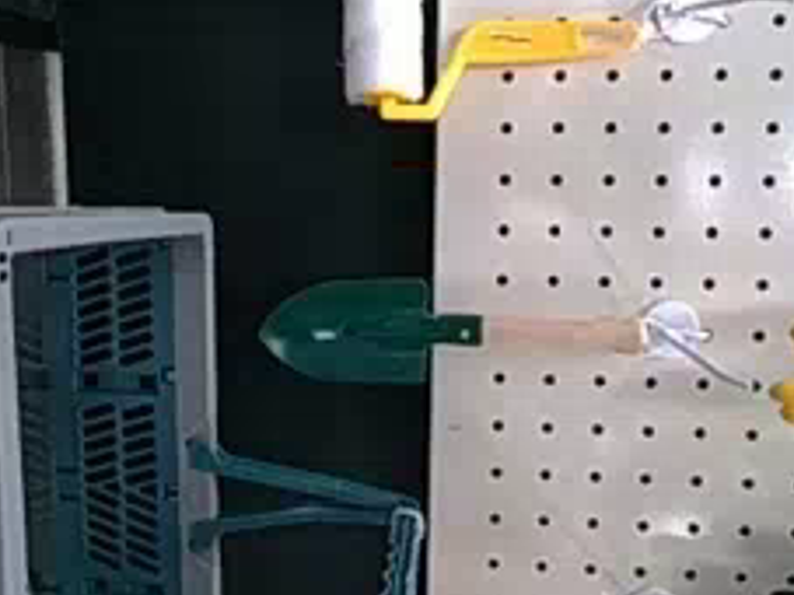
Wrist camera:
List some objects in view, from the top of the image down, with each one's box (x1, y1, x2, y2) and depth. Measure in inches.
1. green garden trowel: [259, 280, 651, 385]; 16.9 in
2. clear suction hook: [644, 301, 756, 392]; 16.9 in

